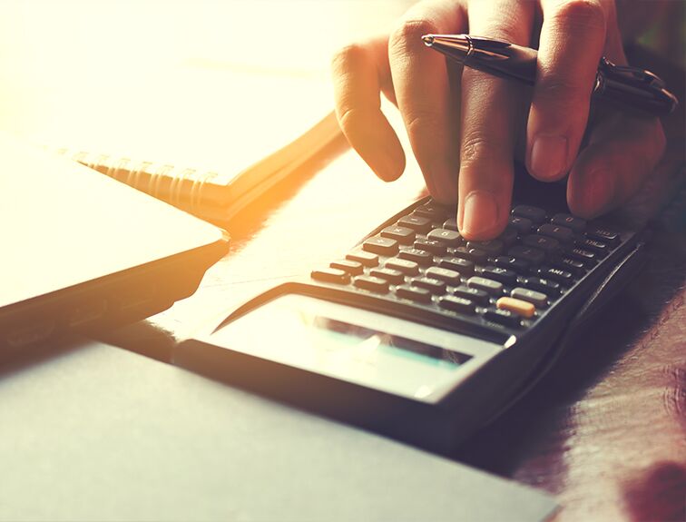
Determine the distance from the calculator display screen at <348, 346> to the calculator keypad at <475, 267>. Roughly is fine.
I'd say 6 centimeters.
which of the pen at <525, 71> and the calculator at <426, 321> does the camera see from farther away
Farther: the pen
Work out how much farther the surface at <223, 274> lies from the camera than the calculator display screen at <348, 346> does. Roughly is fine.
The gap is 9 centimeters.
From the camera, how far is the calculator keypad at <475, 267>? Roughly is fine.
I'd say 39 centimeters.
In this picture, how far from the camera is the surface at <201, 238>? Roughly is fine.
Depth: 40 centimeters.
